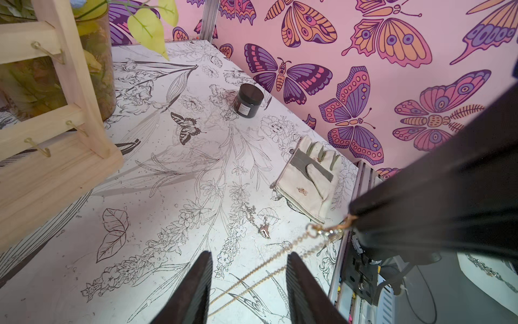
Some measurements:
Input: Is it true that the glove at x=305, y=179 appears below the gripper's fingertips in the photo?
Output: no
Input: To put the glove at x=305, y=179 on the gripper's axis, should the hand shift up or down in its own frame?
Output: down
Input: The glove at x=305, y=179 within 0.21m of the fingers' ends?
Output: no
